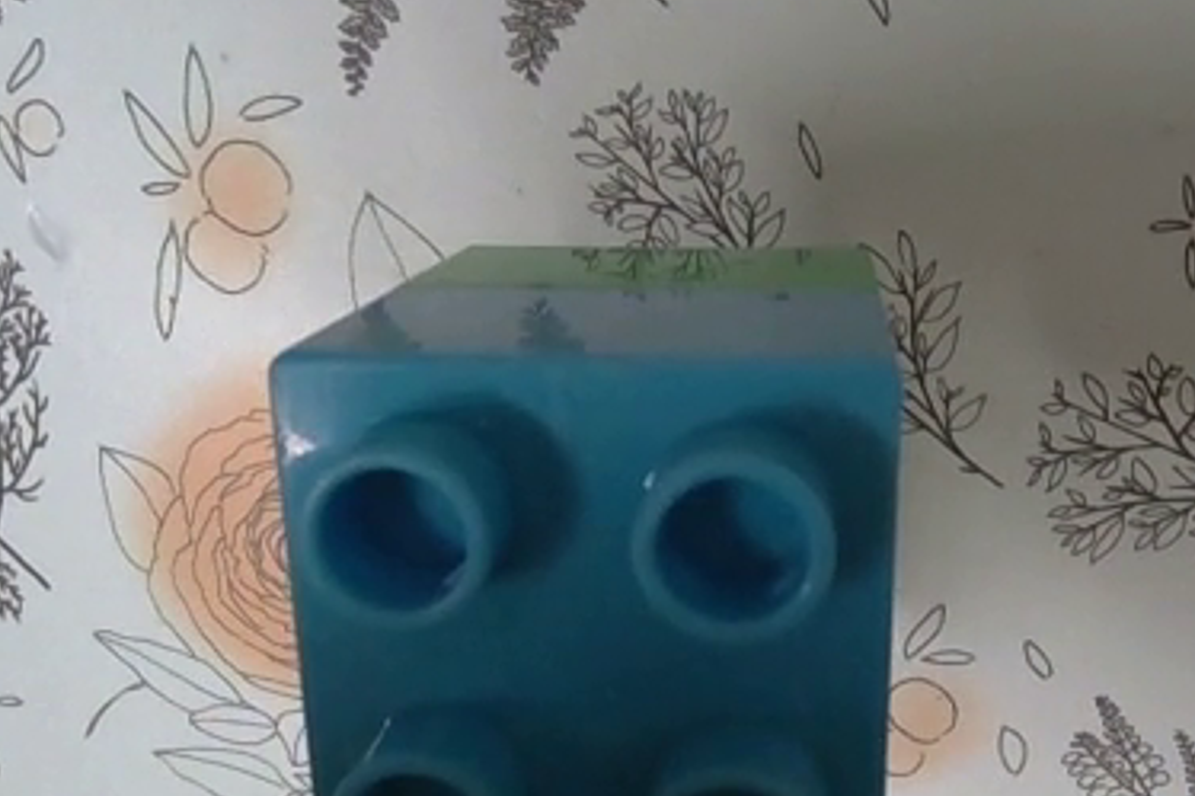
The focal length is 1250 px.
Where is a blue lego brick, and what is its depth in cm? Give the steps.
Position in the image: (592, 477)
Endpoints: (308, 719), (883, 719)
Size in pixels = 883 − 308 = 575 px
Actual size ≈ 3.6 cm
Depth = focal length × actual size / size in pixels = 1250 × 3.6 / 575 = 7.8 cm
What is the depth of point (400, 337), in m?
0.08
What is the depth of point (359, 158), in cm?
13.6
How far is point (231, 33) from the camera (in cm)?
13.3
